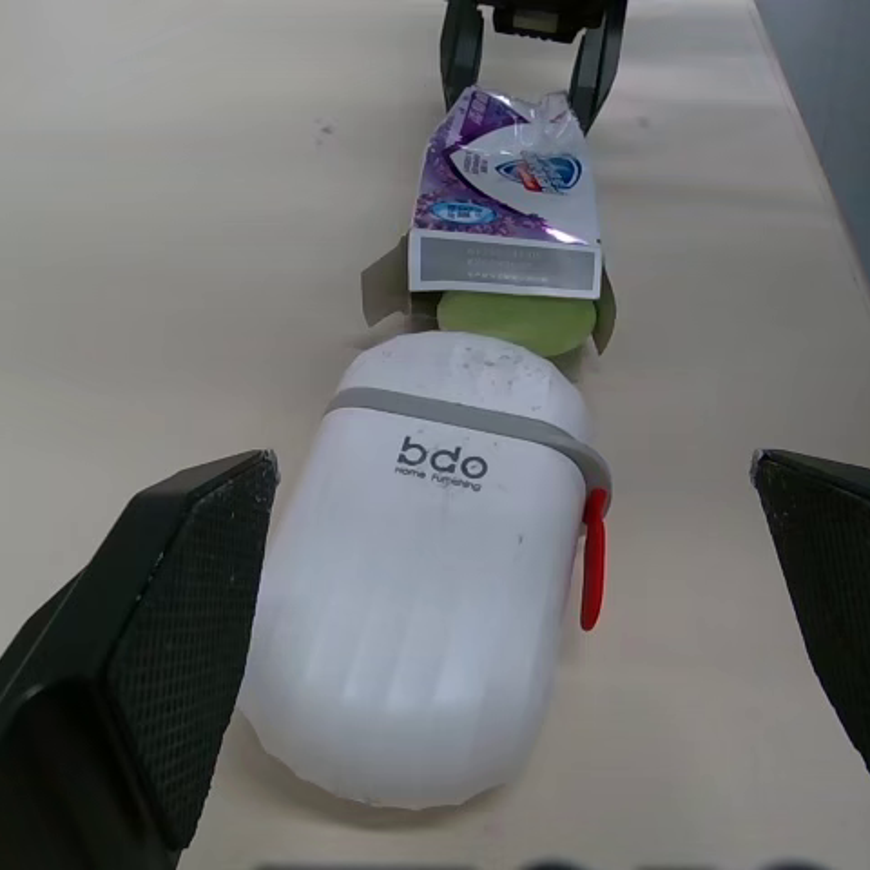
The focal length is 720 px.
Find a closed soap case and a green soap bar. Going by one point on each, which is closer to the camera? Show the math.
Closed soap case: at (435, 599), depth ≈ 13.2 cm
Green soap bar: at (512, 323), depth ≈ 21.0 cm
Comparison: 13.2 < 21.0
Answer: closed soap case
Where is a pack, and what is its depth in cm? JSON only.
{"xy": [506, 200], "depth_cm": 22.5}
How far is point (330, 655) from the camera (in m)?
0.12
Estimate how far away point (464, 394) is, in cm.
16.7
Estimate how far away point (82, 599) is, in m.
0.06
